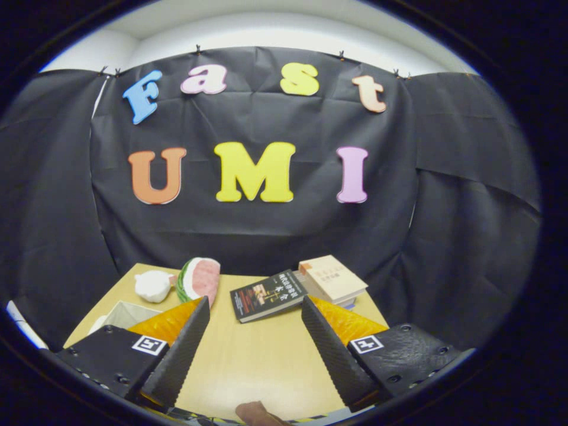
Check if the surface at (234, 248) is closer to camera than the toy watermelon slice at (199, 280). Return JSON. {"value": false}
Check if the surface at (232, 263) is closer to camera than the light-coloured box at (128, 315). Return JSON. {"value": false}
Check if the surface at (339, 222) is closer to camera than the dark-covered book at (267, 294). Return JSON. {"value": false}
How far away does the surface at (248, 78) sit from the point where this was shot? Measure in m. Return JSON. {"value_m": 0.705}
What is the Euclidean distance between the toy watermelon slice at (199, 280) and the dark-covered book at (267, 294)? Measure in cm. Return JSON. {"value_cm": 25.5}
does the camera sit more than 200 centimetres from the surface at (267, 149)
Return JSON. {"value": false}
